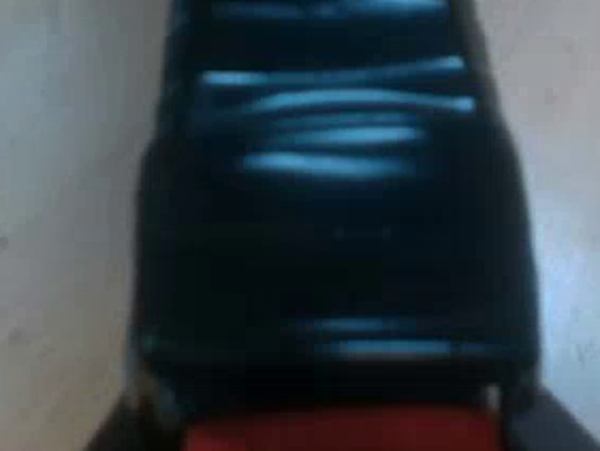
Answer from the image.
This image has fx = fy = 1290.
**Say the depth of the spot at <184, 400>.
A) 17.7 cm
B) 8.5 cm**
B

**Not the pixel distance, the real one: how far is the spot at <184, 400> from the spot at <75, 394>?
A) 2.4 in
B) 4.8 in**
B

